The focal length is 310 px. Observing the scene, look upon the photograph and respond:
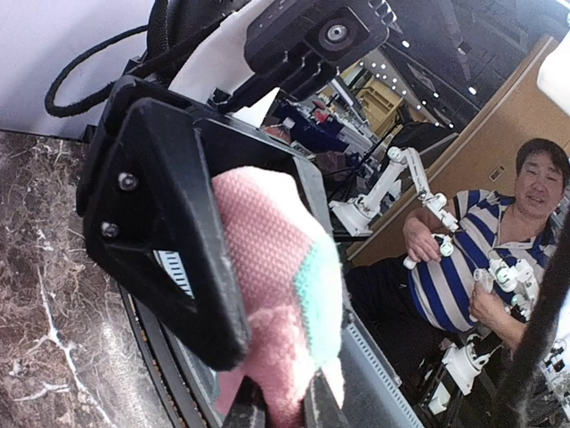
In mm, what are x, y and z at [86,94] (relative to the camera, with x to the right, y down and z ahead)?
(-421, -267, 548)

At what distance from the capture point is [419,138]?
242.3 centimetres

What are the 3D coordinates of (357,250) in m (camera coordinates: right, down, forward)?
(0.659, 0.287, 2.455)

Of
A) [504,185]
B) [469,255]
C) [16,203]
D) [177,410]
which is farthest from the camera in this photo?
[504,185]

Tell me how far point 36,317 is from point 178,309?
1.154 ft

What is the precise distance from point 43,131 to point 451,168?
2.25m

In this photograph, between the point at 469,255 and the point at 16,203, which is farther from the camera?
the point at 469,255

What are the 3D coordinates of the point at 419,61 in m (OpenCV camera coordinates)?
(2.319, -2.523, 4.215)

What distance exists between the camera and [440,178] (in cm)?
203.6

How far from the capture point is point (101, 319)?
34.4cm

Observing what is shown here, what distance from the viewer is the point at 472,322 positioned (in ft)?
2.67

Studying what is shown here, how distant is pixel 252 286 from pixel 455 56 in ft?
15.72

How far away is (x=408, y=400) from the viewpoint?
1.916 feet

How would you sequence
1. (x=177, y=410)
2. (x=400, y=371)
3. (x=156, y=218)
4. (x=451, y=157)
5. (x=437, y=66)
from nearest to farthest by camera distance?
(x=156, y=218)
(x=177, y=410)
(x=400, y=371)
(x=451, y=157)
(x=437, y=66)

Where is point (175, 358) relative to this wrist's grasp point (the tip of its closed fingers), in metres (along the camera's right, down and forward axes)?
(-0.145, 0.143, 0.284)

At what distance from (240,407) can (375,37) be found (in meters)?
0.13

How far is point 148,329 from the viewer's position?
0.38 meters

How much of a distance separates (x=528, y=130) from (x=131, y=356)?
6.673ft

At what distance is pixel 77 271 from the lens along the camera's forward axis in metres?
0.37

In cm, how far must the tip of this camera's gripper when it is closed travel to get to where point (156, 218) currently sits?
7.2

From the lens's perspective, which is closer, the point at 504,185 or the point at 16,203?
the point at 16,203

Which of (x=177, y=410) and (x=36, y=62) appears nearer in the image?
(x=177, y=410)

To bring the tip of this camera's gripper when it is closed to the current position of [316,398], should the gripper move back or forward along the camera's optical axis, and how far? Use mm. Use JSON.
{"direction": "back", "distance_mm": 23}

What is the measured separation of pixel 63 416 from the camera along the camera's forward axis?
0.23 metres

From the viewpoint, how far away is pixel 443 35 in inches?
128.25

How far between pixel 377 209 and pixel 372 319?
39.1cm

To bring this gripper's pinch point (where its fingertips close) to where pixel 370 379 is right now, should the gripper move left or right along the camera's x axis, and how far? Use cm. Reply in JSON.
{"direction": "right", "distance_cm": 19.9}
